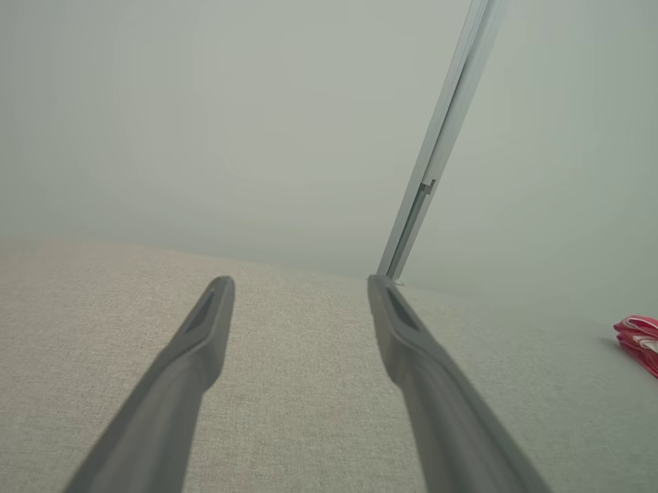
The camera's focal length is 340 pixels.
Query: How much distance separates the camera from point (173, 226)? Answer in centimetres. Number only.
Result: 67.6
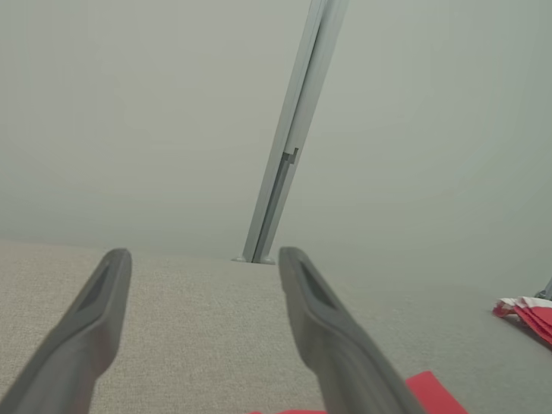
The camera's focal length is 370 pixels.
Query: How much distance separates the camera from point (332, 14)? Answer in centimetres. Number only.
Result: 73.8
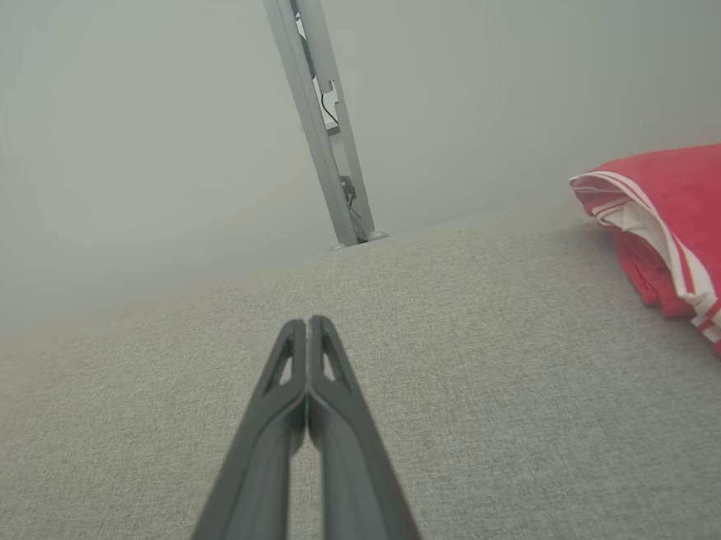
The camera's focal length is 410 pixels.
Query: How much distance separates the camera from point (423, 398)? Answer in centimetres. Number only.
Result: 23.0
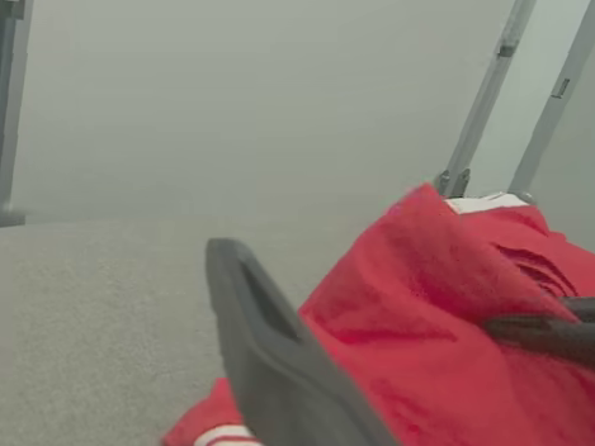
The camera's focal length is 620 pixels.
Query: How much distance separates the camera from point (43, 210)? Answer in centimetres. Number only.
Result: 73.9
